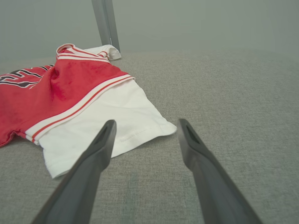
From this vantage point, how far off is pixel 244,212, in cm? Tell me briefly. 5.5 cm or so.
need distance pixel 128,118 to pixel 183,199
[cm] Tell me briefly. approx 9.8 cm
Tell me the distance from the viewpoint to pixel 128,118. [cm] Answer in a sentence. Its depth is about 17.9 cm.
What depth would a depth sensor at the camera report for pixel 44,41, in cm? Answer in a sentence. I'd estimate 62.7 cm.
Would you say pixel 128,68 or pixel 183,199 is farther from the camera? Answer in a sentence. Pixel 128,68 is the more distant one.
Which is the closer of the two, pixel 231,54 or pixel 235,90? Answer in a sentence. Pretty sure it's pixel 235,90.
